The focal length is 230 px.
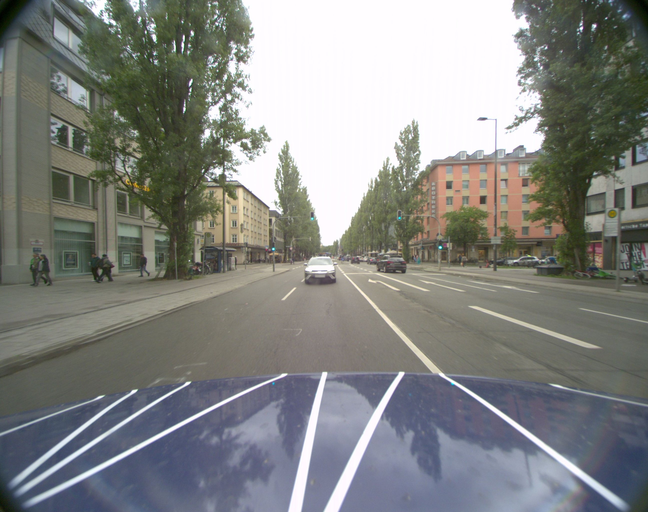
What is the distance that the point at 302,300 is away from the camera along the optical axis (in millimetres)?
8631

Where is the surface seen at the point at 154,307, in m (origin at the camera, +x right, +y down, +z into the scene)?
(-5.83, 1.67, 7.77)

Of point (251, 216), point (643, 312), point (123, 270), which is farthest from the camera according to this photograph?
point (251, 216)

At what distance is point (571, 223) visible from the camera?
14.6 m

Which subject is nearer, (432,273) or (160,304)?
(160,304)

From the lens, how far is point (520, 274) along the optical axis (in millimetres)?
17204

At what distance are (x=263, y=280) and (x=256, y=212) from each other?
137ft

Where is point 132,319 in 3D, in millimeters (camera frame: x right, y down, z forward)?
(-5321, 1689, 6277)

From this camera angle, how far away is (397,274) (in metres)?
18.7

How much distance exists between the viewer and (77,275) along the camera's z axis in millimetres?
15755

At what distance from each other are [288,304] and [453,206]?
43.5 metres

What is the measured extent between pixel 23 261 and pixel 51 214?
3.17 m

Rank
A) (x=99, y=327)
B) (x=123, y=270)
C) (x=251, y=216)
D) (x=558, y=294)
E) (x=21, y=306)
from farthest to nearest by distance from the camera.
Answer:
1. (x=251, y=216)
2. (x=123, y=270)
3. (x=558, y=294)
4. (x=21, y=306)
5. (x=99, y=327)

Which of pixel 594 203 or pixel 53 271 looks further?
pixel 594 203

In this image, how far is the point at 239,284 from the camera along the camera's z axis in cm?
1368

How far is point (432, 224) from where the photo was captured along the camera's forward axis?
45275 mm

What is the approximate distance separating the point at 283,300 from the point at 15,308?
345 inches

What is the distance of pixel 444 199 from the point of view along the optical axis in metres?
42.0

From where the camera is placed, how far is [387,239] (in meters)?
60.4

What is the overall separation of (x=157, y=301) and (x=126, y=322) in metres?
3.12

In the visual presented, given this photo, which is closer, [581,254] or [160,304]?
[160,304]

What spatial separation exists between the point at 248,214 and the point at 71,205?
34.8 m

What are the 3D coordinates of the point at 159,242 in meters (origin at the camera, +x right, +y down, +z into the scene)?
(-17.67, -1.75, 24.19)
